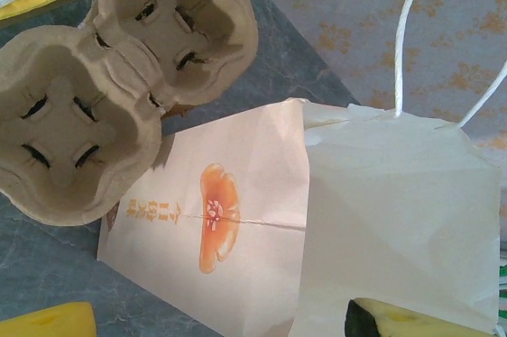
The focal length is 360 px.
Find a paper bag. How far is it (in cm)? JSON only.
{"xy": [277, 213], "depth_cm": 15.3}
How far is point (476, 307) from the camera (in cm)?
25.0
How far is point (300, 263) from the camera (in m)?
0.145
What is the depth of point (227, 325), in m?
0.162
